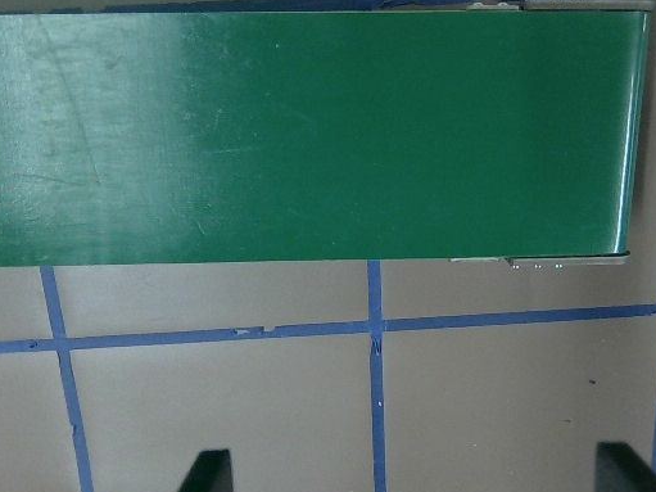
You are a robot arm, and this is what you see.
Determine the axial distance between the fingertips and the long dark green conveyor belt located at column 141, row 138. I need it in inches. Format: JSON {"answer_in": 8.3}
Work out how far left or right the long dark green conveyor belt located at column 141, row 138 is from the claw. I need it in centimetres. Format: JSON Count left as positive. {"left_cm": 14.7}
